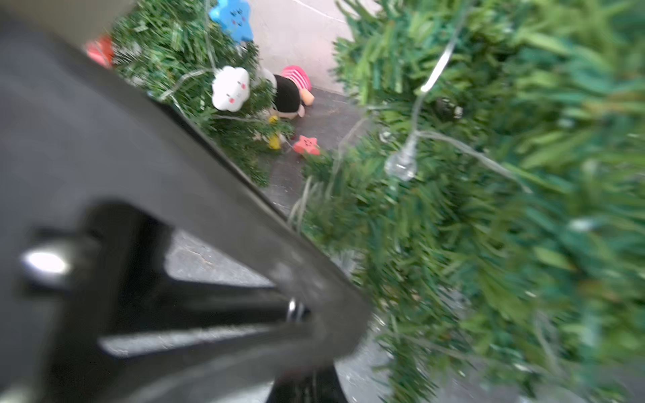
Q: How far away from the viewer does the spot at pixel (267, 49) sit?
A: 71.3 cm
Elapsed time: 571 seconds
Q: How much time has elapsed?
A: 571 seconds
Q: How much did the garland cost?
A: Can't tell from the photo.
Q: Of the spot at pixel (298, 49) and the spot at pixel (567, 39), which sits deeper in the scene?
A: The spot at pixel (298, 49)
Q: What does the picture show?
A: A dark gripper reaching near artificial pine greenery decorated with string lights and small colorful ornaments.
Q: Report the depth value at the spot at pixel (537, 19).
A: 6.9 cm
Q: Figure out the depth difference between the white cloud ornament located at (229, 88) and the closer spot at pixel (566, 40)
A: 20.0 cm
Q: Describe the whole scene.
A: Green artificial pine foliage with clear string lights fills the right side and the upper left, above a grey surface. Small colorful decorations sit among the foliage at the upper left. A dark gripper part, blurry and close to the camera, covers much of the left side.
